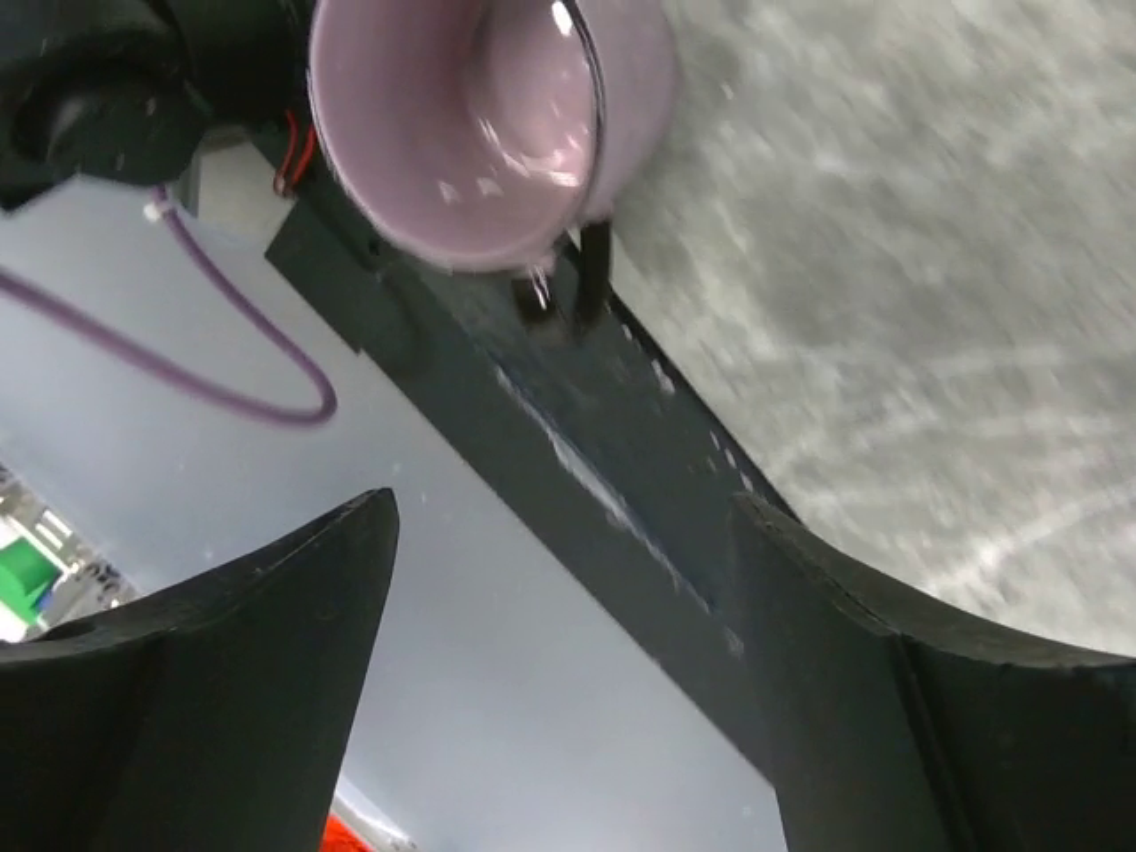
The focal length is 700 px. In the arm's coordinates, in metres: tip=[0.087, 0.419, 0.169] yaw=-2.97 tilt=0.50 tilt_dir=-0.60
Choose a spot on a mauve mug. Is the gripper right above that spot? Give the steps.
Mauve mug: pixel (465, 134)
Where the gripper would land: (716, 284)
Error right in the image ≈ -0.090 m
Error up in the image ≈ 0.055 m
Image right, in the arm's axes = (cos(yaw), sin(yaw)) = (cos(-2.97), sin(-2.97)) = (-0.985, -0.171)
Image up, in the arm's axes = (-sin(yaw), cos(yaw)) = (0.171, -0.985)
Move = error right × image right + error up × image up = -0.090 × (-0.985, -0.171) + 0.055 × (0.171, -0.985) = (0.098, -0.039) m
Goal = tip + move = (0.087, 0.419) + (0.098, -0.039) = (0.185, 0.380) m
Length of the move = √(0.098² + (-0.039)²) = 0.105 m
Lined up (within 0.02 m)? 0.105 ≥ 0.02, so no
